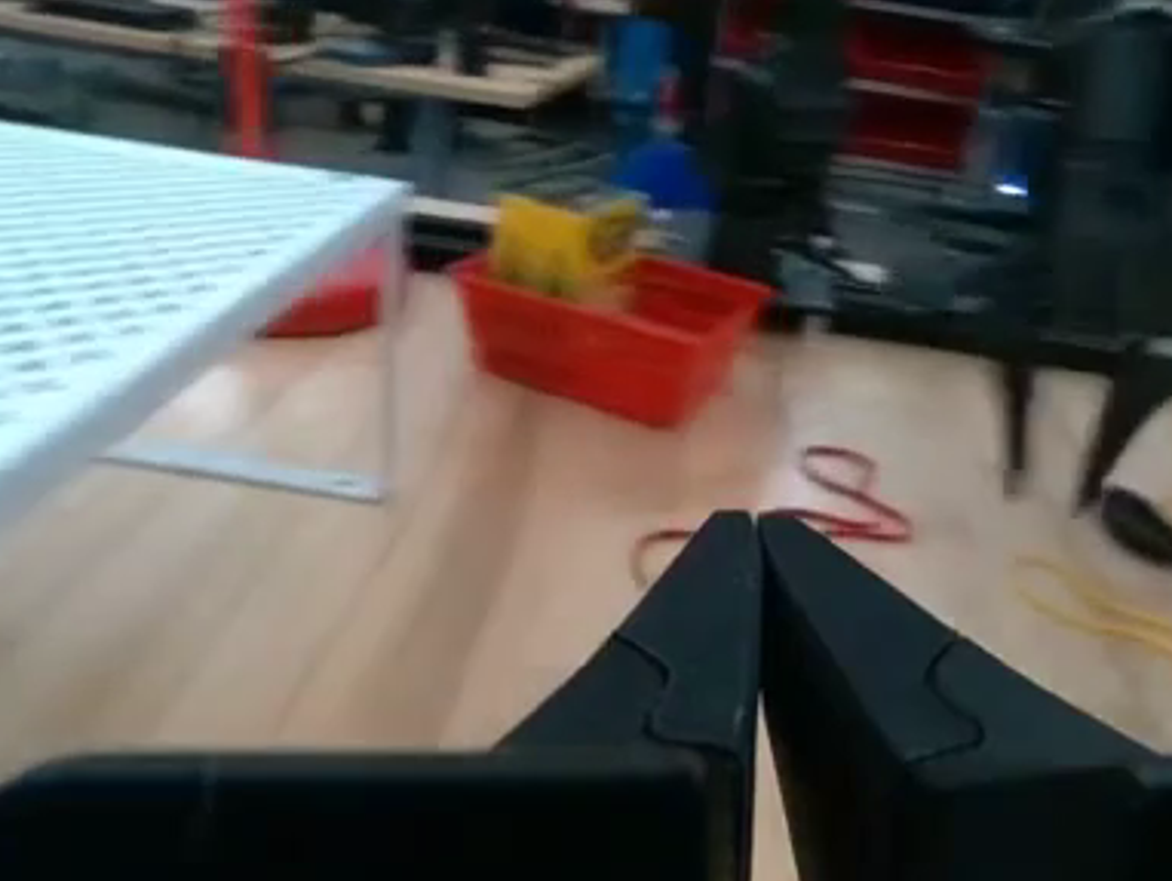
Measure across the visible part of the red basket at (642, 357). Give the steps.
True size: about 15.5 cm
Edge pixels: (458, 284), (732, 362)
Size in pixels = sqrt((732 - 458)^2 + (362 - 284)^2) = 285 px
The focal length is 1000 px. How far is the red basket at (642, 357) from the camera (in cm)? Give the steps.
Distance = focal length * true size / size in pixels = 1000 * 15.5 / 285 = 54.4 cm
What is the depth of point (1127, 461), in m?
0.569
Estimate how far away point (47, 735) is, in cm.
29.4
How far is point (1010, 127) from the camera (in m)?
3.720
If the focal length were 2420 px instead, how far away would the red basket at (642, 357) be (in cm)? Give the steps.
Distance = focal length * true size / size in pixels = 2420 * 15.5 / 285 = 131.6 cm
